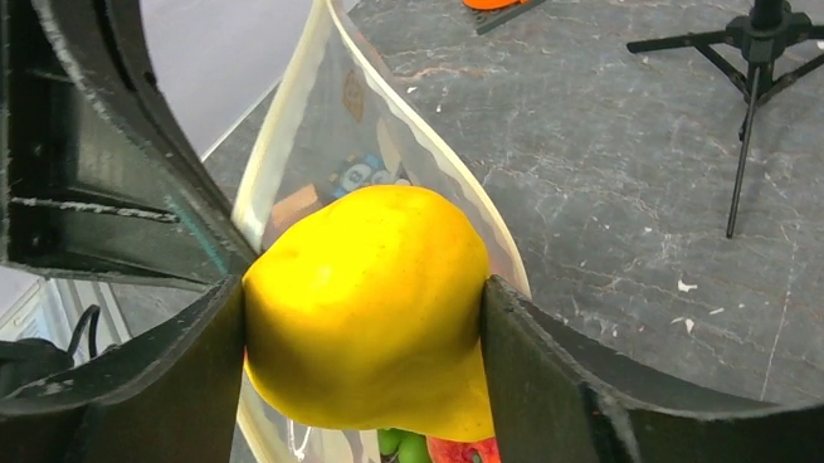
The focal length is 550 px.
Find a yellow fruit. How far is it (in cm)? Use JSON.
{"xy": [364, 286], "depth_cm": 12.7}
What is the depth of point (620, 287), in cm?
35.7
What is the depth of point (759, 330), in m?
0.310
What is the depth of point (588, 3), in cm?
49.5
